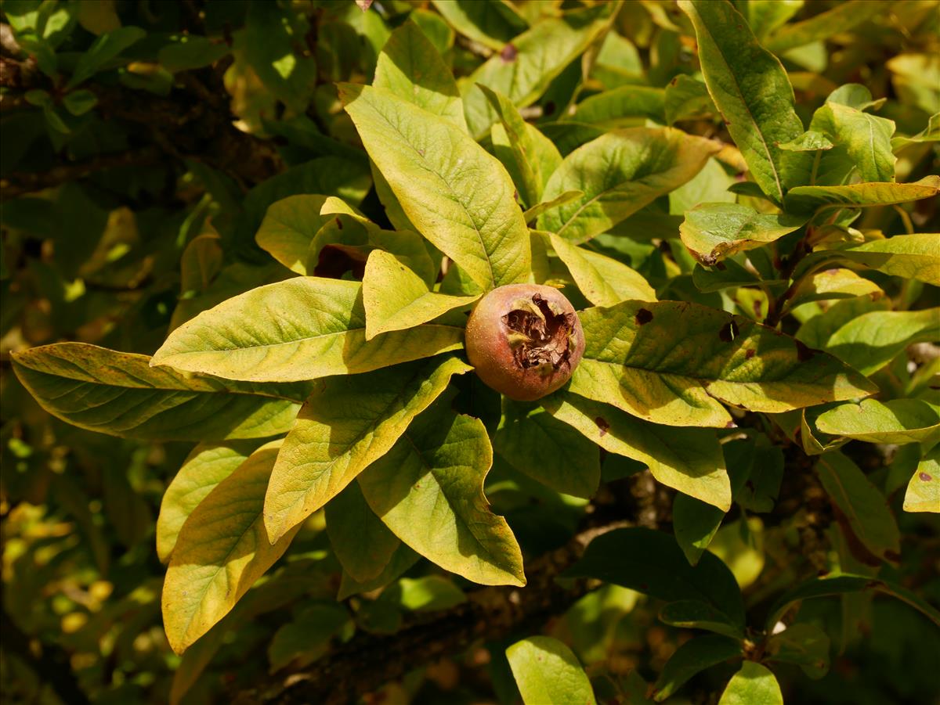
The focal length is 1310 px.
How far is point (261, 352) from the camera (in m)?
0.39
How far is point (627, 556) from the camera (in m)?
0.52
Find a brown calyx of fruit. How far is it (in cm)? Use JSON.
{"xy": [540, 334], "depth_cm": 39.4}
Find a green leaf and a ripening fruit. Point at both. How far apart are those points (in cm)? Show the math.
Green leaf: pixel (294, 336), depth ≈ 39.1 cm
Ripening fruit: pixel (525, 339), depth ≈ 39.0 cm
Offset across the image ≈ 6.9 cm
Depth offset = 39.1 − 39.0 = 0.1 cm
Total distance = √(offset across the image² + depth offset²) = √(6.9² + 0.1²) = 6.9 cm
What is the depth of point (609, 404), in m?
0.42
